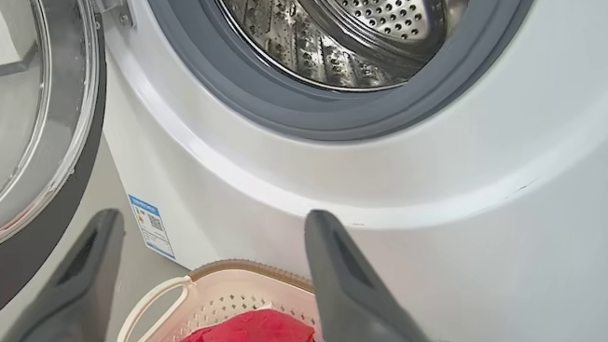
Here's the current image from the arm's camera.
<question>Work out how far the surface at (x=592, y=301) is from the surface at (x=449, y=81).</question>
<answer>Around 7.1 inches, point to point.</answer>
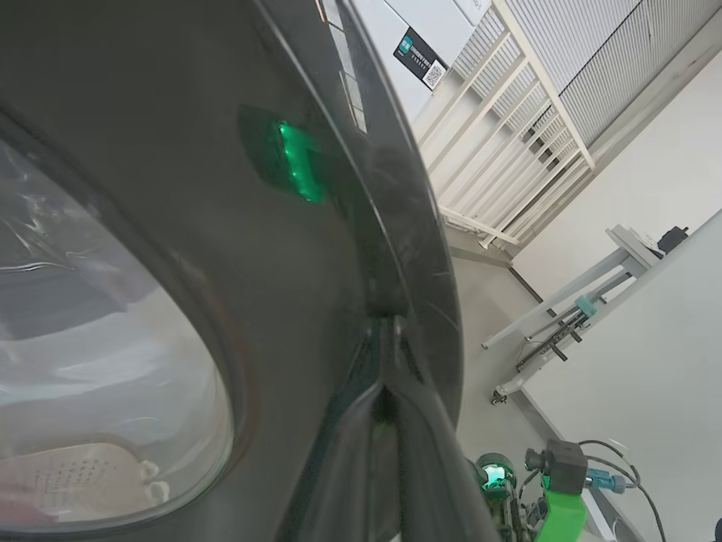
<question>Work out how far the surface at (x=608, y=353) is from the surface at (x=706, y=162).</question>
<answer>Around 57.6 inches, point to point.</answer>
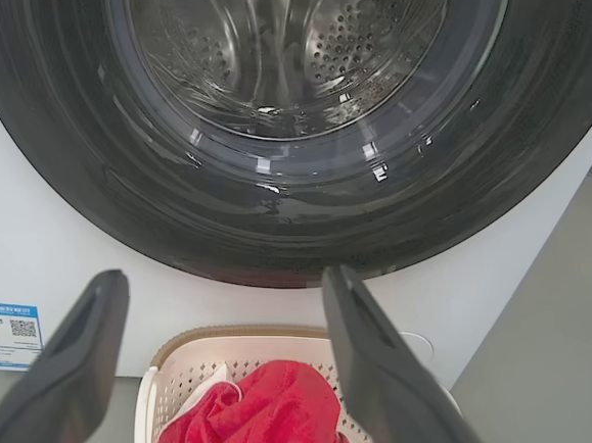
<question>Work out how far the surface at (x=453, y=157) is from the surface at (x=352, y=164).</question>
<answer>Around 3.5 inches, point to point.</answer>
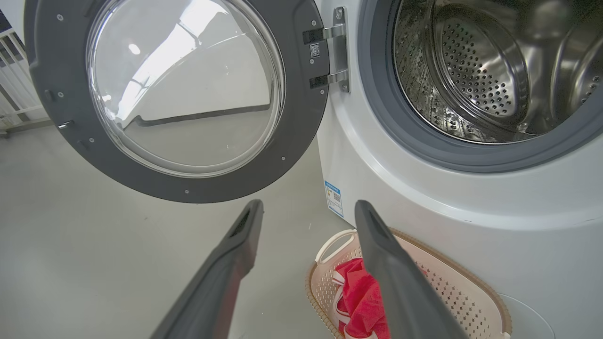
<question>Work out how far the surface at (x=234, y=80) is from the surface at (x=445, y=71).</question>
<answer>Around 23.1 inches, point to point.</answer>
